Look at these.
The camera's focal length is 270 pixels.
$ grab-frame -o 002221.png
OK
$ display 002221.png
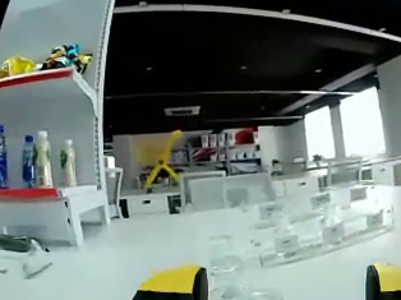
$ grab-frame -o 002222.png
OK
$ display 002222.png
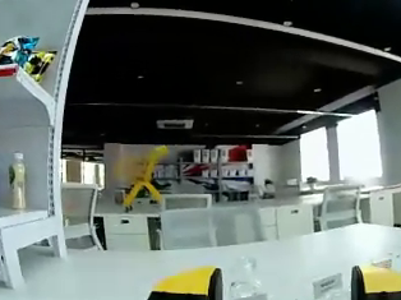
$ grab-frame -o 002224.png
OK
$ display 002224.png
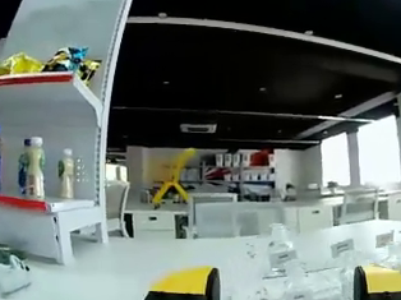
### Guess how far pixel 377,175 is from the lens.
approximately 4.83 m

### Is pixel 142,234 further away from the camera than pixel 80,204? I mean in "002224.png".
yep

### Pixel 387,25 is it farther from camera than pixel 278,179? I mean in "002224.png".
nope

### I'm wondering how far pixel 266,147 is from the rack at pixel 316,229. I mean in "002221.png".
approximately 5.39 m

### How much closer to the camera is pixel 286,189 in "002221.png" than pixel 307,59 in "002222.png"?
0.91 m

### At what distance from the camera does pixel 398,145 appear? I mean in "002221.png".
approximately 3.73 m

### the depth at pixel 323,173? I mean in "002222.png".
approximately 5.19 m

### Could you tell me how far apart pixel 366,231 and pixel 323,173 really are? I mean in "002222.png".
approximately 4.60 m

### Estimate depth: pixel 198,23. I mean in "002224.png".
approximately 2.78 m

